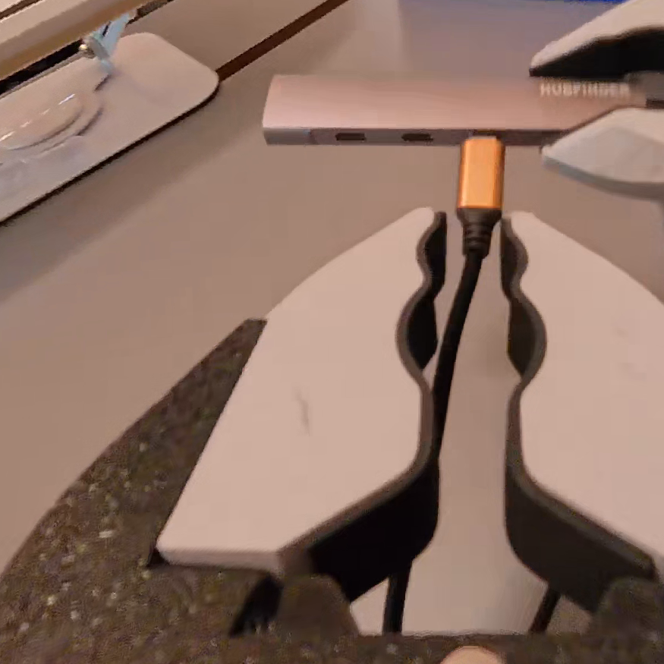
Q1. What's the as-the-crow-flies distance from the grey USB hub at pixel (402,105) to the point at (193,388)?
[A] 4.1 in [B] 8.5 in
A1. A

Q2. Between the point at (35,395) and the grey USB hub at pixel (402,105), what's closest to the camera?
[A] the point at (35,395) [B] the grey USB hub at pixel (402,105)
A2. B

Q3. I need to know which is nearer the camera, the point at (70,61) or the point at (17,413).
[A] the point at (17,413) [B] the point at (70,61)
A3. A

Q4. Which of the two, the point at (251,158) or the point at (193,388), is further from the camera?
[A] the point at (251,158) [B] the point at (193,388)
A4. A

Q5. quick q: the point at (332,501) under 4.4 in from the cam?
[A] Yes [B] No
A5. A

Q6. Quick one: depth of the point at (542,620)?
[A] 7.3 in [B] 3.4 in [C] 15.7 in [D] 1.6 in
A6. A

